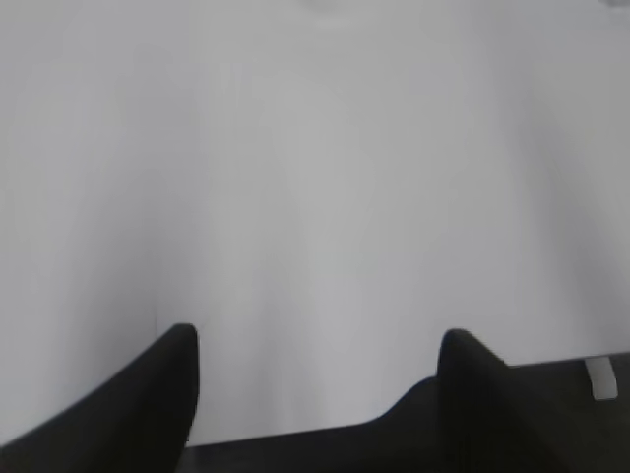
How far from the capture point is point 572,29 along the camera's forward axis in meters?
0.506

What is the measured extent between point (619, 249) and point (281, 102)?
30.3 cm

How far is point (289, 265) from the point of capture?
13.98 inches

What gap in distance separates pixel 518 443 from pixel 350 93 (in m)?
0.387

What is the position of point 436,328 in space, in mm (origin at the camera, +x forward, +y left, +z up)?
(346, -86, -77)

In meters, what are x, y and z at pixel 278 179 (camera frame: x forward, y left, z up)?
(0.386, 0.030, 0.033)

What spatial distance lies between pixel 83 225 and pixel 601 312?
38.7 centimetres

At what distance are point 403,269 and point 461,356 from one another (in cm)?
26.3

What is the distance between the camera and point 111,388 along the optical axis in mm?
87

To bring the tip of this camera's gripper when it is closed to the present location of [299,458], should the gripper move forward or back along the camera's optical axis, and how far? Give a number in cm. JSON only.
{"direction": "forward", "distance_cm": 17.9}

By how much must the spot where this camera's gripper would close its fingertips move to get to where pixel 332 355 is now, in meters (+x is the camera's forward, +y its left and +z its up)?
(0.209, -0.009, -0.060)

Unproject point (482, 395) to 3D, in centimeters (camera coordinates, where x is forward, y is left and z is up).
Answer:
(9.3, -3.2, -3.3)

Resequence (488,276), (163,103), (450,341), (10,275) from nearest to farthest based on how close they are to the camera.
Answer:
(450,341) → (10,275) → (488,276) → (163,103)

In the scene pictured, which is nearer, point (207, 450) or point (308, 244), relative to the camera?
point (207, 450)

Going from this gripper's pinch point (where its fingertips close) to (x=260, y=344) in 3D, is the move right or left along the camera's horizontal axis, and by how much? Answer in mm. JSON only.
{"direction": "left", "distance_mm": 39}

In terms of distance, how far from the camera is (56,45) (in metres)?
0.421

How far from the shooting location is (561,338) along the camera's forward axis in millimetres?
353

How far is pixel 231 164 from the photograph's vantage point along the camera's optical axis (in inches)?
15.27

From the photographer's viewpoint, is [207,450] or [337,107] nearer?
[207,450]

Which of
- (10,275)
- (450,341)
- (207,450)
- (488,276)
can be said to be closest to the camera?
(450,341)

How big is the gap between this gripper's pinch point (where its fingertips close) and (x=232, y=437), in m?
0.212

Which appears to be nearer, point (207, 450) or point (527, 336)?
point (207, 450)

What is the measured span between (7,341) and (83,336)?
4.6cm

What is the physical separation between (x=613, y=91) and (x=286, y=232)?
1.163 feet

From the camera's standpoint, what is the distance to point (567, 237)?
15.44 inches

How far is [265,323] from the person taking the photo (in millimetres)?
334

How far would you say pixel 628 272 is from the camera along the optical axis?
1.260 feet
